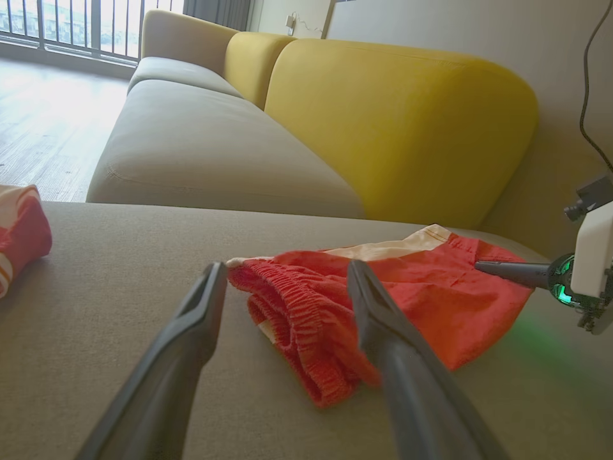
What distance separates the spot at pixel <509, 46> from the camera?
~79.1 centimetres
I want the one farther from the camera, the garment at <438, 306> or the grey sofa seat at <208, 146>.
The grey sofa seat
Camera-to-yellow backrest at <399, 122> range?
~68.8 centimetres
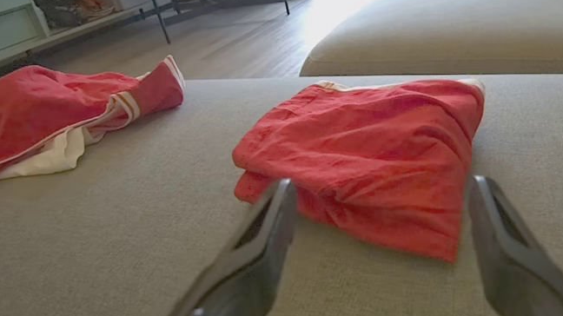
What distance separates the spot at pixel <270, 84> from the camera?
~52.6 centimetres
I want the one farther from the camera, the spot at pixel <353, 47> or the spot at pixel <129, 214>.
The spot at pixel <353, 47>
Camera-to-spot at pixel <120, 39> range?
~271.0 centimetres
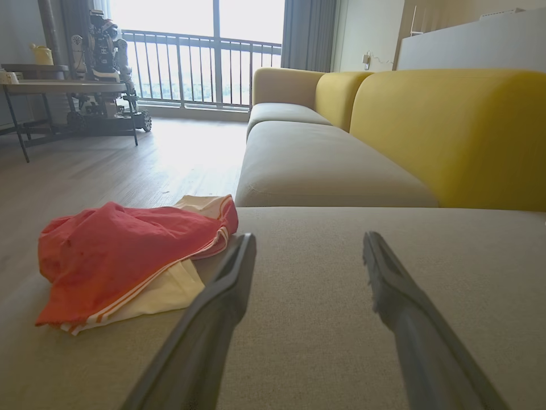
What distance separates the spot at pixel <315, 376> from the camera?
~23.0 centimetres
I want the one farther from the camera, the spot at pixel <484, 307> or the yellow backrest at <455, 130>.
The yellow backrest at <455, 130>
Camera-to-spot at pixel <3, 176> range?
~161.5 centimetres
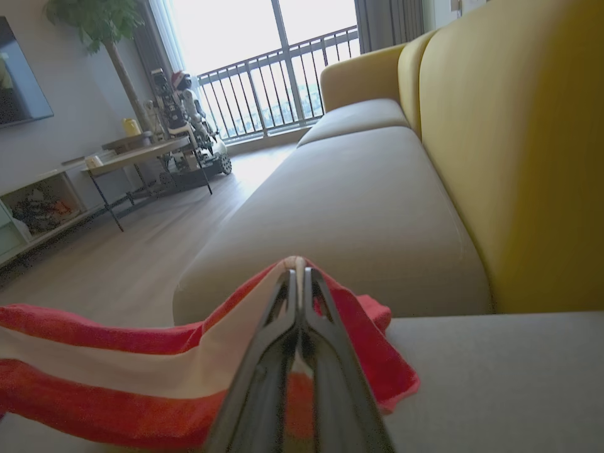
What distance separates the side table at <139, 155> from the camera?
~210.4 centimetres
I want the one farther from the camera, the spot at pixel <527, 26> or the spot at pixel <327, 83>.
The spot at pixel <327, 83>
Camera-to-spot at pixel <591, 289> range?
~35.0 centimetres
